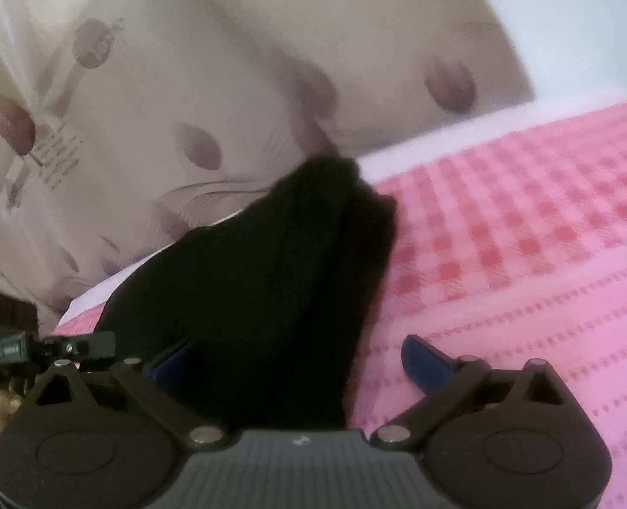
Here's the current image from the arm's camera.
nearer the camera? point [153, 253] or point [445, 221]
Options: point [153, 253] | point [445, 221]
point [445, 221]
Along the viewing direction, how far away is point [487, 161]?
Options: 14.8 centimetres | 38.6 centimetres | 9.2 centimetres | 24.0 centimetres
24.0 centimetres
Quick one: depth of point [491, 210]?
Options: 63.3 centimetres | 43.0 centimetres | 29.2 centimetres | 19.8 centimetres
19.8 centimetres
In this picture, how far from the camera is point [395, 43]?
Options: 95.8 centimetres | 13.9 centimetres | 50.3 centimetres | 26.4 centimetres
26.4 centimetres
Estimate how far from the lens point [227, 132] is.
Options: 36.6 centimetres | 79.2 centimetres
36.6 centimetres
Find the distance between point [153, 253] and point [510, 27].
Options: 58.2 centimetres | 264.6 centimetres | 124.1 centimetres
58.2 centimetres
